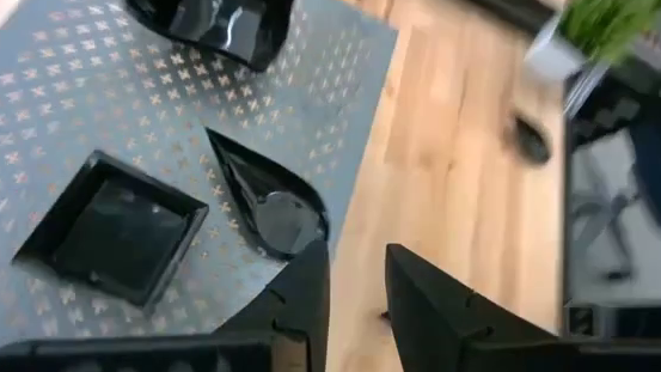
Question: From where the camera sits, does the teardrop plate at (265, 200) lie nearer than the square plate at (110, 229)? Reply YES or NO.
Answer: NO

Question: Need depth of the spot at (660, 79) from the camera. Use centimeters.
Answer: ~67.7 centimeters

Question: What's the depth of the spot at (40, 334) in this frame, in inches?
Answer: ~7.3 inches

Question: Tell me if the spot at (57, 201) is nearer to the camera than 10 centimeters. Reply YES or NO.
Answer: NO

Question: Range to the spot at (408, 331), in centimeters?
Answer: ~8.4 centimeters

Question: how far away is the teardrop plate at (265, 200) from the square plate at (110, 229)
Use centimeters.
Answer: ~8.3 centimeters

